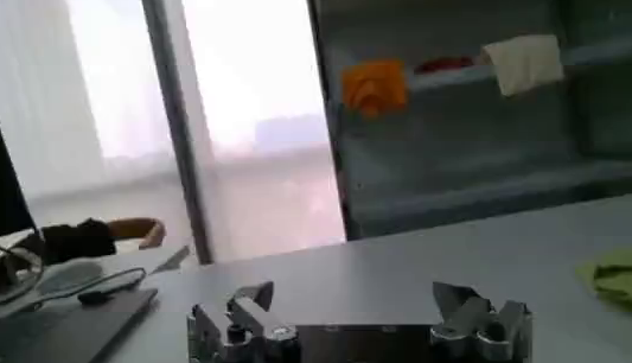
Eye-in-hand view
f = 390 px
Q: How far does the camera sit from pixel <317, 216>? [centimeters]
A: 179.4
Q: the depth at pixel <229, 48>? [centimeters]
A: 175.1
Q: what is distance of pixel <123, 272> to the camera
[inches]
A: 27.4
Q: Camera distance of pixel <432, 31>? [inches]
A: 59.3
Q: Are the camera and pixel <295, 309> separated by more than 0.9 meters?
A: No.
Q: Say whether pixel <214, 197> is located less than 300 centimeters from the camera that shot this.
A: Yes.
